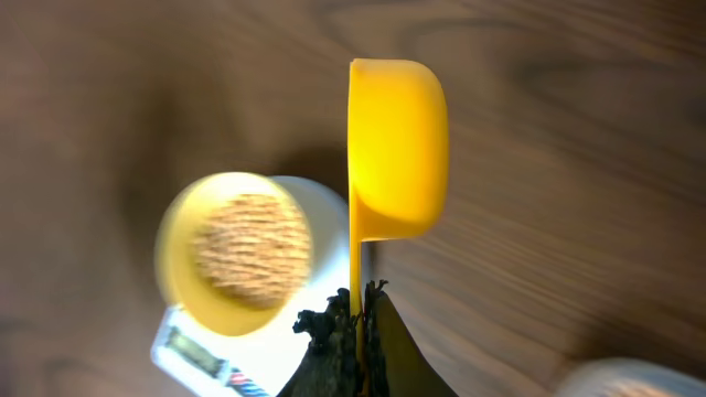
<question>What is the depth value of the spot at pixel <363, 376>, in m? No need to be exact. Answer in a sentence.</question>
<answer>The range from the camera to the spot at pixel <363, 376> is 0.06 m.</answer>
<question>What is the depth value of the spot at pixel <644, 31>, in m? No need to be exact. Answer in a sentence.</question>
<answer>The range from the camera to the spot at pixel <644, 31> is 0.28 m.</answer>
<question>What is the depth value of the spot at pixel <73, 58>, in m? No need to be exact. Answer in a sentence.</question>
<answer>The range from the camera to the spot at pixel <73, 58> is 0.42 m.</answer>
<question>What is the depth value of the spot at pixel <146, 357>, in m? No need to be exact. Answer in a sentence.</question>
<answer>The range from the camera to the spot at pixel <146, 357> is 0.36 m.</answer>
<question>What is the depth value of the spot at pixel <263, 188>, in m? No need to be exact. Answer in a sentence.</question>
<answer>The range from the camera to the spot at pixel <263, 188> is 0.28 m.</answer>
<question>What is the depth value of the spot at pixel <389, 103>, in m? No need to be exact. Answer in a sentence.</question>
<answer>The range from the camera to the spot at pixel <389, 103> is 0.10 m.</answer>
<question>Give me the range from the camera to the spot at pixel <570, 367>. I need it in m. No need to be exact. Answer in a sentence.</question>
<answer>The range from the camera to the spot at pixel <570, 367> is 0.27 m.</answer>
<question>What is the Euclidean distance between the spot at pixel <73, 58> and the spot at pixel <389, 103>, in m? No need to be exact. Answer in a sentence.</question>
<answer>The segment joining the spot at pixel <73, 58> and the spot at pixel <389, 103> has a length of 0.48 m.</answer>
